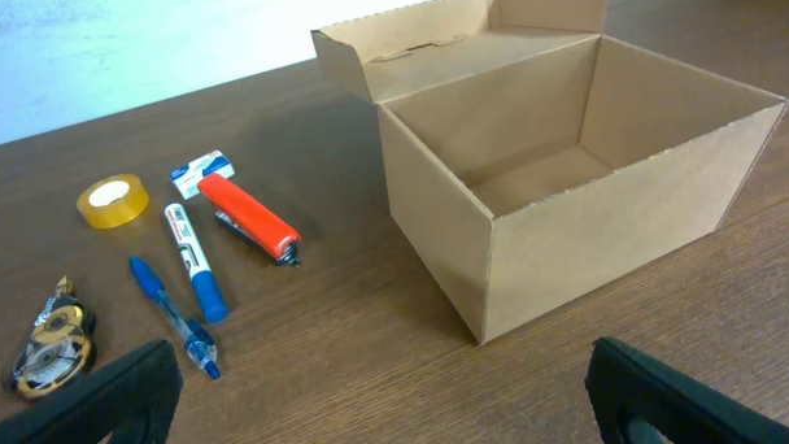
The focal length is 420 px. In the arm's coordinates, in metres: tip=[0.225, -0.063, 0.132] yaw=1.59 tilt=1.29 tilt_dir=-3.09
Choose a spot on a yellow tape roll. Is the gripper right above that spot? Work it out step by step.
Yellow tape roll: at (112, 203)
Going straight down, the gripper lands: below the image
Offset right in the image ≈ -0.257 m
Offset up in the image ≈ 0.228 m
Image right, in the arm's axes = (cos(yaw), sin(yaw)) = (cos(1.59), sin(1.59)) = (-0.019, 1.000)
Image up, in the arm's axes = (-sin(yaw), cos(yaw)) = (-1.000, -0.019)
Move = offset right · image right + offset up · image up = -0.257 · (-0.019, 1.000) + 0.228 · (-1.000, -0.019) = (-0.223, -0.261) m
Target = tip + move = (0.225, -0.063) + (-0.223, -0.261) = (0.002, -0.324) m
Distance to move = √((-0.223)² + (-0.261)²) = 0.343 m
Lined up (within 0.02 m)? 0.343 ≥ 0.02, so no
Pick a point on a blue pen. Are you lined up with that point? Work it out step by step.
Blue pen: at (199, 344)
Going straight down, the gripper lands: below the image
Offset right in the image ≈ -0.133 m
Offset up in the image ≈ 0.091 m
Image right, in the arm's axes = (cos(yaw), sin(yaw)) = (cos(1.59), sin(1.59)) = (-0.019, 1.000)
Image up, in the arm's axes = (-sin(yaw), cos(yaw)) = (-1.000, -0.019)
Move = offset right · image right + offset up · image up = -0.133 · (-0.019, 1.000) + 0.091 · (-1.000, -0.019) = (-0.088, -0.135) m
Target = tip + move = (0.225, -0.063) + (-0.088, -0.135) = (0.137, -0.198) m
Distance to move = √((-0.088)² + (-0.135)²) = 0.161 m
Lined up (within 0.02 m)? 0.161 ≥ 0.02, so no
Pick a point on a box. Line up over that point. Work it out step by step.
Box: at (571, 146)
Going straight down, the gripper lands: below the image
Offset right in the image ≈ 0.152 m
Offset up in the image ≈ 0.276 m
Image right, in the arm's axes = (cos(yaw), sin(yaw)) = (cos(1.59), sin(1.59)) = (-0.019, 1.000)
Image up, in the arm's axes = (-sin(yaw), cos(yaw)) = (-1.000, -0.019)
Move = offset right · image right + offset up · image up = 0.152 · (-0.019, 1.000) + 0.276 · (-1.000, -0.019) = (-0.279, 0.147) m
Target = tip + move = (0.225, -0.063) + (-0.279, 0.147) = (-0.054, 0.084) m
Distance to move = √((-0.279)² + 0.147²) = 0.315 m
Lined up before moving (within 0.02 m)? 0.315 ≥ 0.02, so no
